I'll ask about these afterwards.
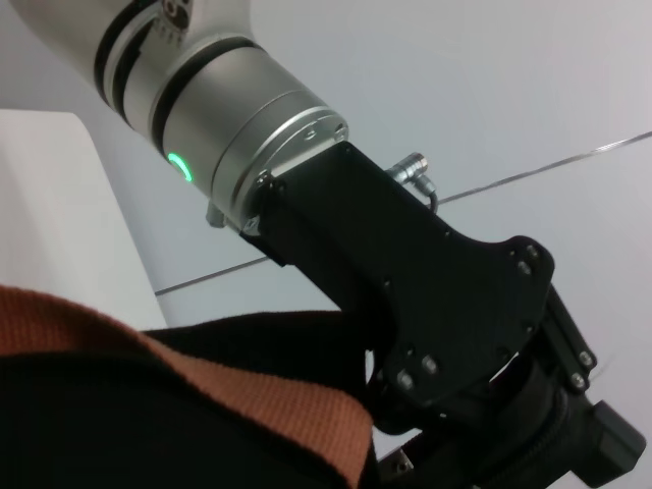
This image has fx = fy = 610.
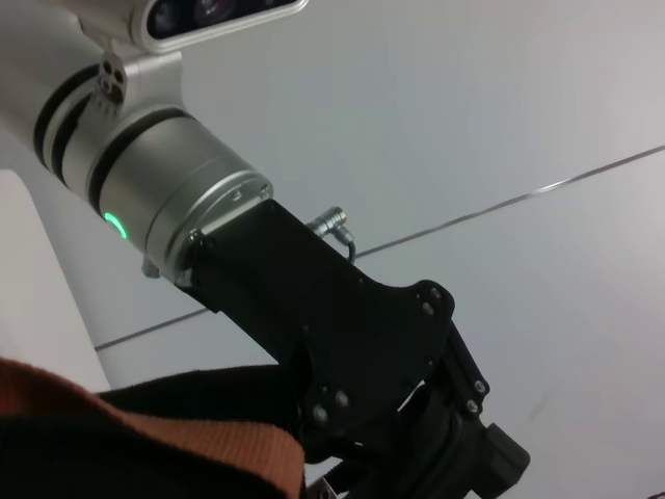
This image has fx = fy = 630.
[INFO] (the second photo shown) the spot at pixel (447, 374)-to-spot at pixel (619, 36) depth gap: 0.473 meters
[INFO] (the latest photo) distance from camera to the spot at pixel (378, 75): 0.666 meters
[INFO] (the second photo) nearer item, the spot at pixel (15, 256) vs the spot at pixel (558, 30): The spot at pixel (15, 256)
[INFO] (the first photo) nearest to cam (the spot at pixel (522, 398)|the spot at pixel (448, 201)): The spot at pixel (522, 398)
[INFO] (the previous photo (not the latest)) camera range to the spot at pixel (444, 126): 0.631 meters
